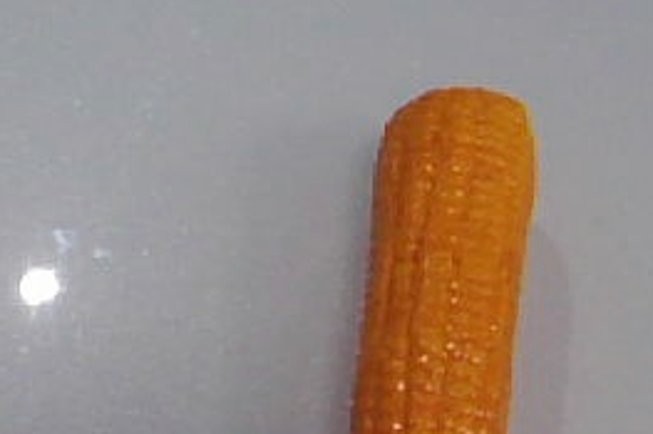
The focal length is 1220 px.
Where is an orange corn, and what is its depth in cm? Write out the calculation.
Pixel: (455, 169)
Edge pixels: (363, 323), (514, 337)
Size in the image = √((514 − 363)² + (337 − 323)²) = 152 px
Actual size ≈ 3.8 cm
Depth = focal length × actual size / size in the image = 1220 × 3.8 / 152 = 30.5 cm
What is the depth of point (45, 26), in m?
0.418
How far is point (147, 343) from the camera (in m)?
0.351
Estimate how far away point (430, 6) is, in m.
0.413
